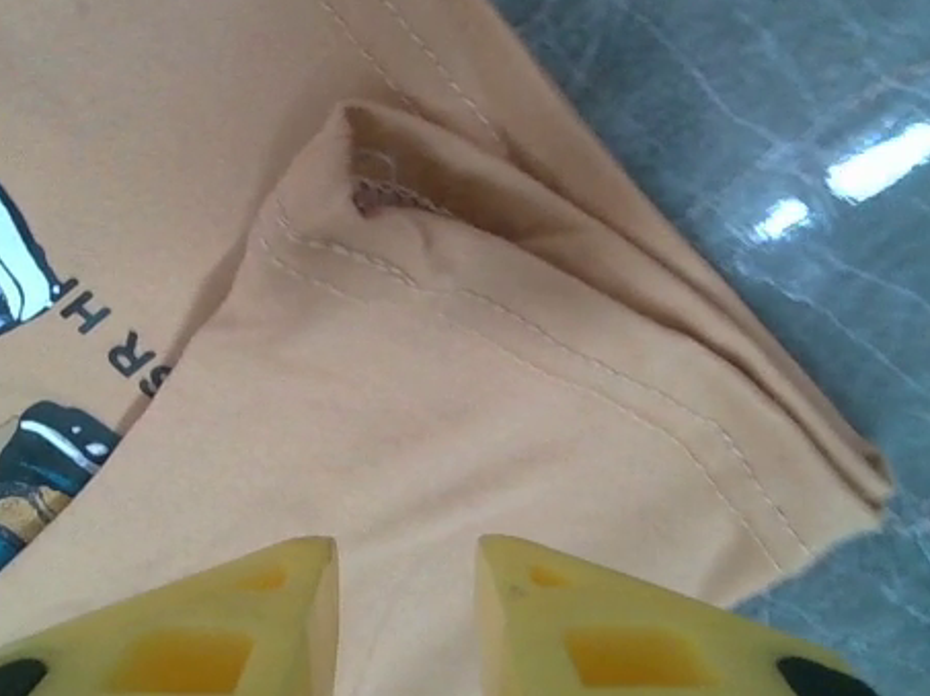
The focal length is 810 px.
If the end effector should aim straight at the hem at (561,319), what in-plane move is needed in inches?
Answer:
right: 0.9in / up: 0.5in
After a 1in push forward along its pointing axis, is the end effector still shy of the hem at (561,319)? True or false?
Answer:
true
